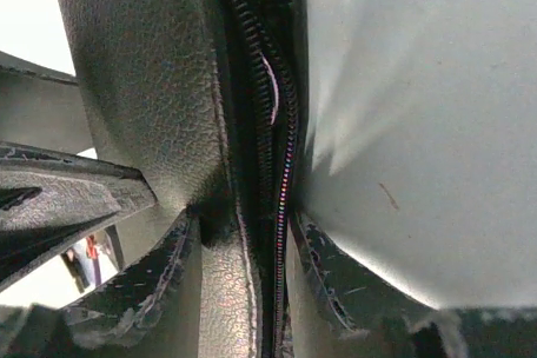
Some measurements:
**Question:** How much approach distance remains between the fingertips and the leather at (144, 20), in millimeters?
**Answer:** Roughly 24 mm

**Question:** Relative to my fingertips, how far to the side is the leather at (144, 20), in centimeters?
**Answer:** 2.6 cm to the left

